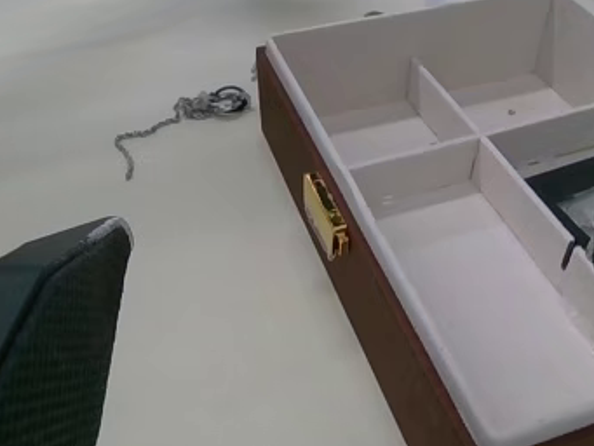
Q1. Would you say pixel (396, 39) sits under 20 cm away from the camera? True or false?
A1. false

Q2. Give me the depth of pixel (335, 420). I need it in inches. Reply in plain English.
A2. In this image, the depth of pixel (335, 420) is roughly 9.7 in.

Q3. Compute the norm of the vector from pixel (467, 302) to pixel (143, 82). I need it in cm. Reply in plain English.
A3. The real-world distance between pixel (467, 302) and pixel (143, 82) is approximately 23.6 cm.

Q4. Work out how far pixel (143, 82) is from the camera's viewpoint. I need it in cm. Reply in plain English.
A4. Measured from the camera, pixel (143, 82) is 40.1 cm away.

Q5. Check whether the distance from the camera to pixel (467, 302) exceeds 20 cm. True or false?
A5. true

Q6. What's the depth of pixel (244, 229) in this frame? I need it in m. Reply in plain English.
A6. The z-distance from the camera to pixel (244, 229) is 0.314 m.

